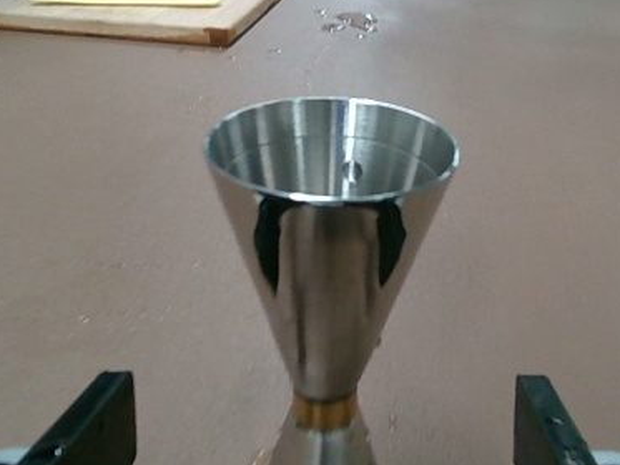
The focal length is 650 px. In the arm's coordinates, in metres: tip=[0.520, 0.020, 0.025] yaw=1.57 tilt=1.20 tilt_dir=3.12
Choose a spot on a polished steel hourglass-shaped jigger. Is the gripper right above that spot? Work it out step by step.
Polished steel hourglass-shaped jigger: pixel (328, 303)
Going straight down, the gripper lands at: (327, 386)
Error right in the image ≈ 0.001 m
Error up in the image ≈ -0.028 m, after correcting for the viewing angle (in raw pixels, the point is above the landing spot)
Image right, in the arm's axes = (cos(yaw), sin(yaw)) = (cos(1.57), sin(1.57)) = (0.001, 1.000)
Image up, in the arm's axes = (-sin(yaw), cos(yaw)) = (-1.000, 0.001)
Move = error right × image right + error up × image up = 0.001 × (0.001, 1.000) + (-0.028) × (-1.000, 0.001) = (0.028, 0.001) m
New position = tip + move = (0.520, 0.020) + (0.028, 0.001) = (0.548, 0.021) m
Distance to move = √(0.028² + 0.001²) = 0.028 m
Lined up (within 0.02 m)? 0.028 ≥ 0.02, so no
